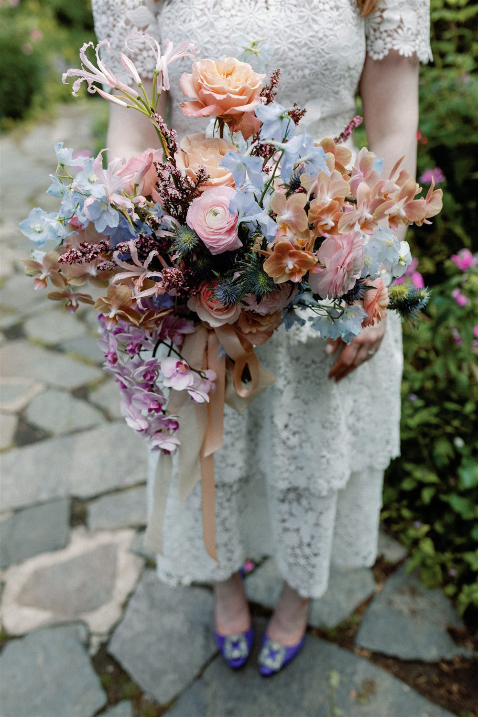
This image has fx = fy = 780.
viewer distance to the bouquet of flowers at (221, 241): 0.8 m
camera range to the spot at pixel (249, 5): 1.0 m
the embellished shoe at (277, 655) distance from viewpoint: 1.5 m
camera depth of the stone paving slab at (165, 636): 1.5 m
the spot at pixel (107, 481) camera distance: 2.0 m
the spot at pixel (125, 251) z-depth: 0.8 m
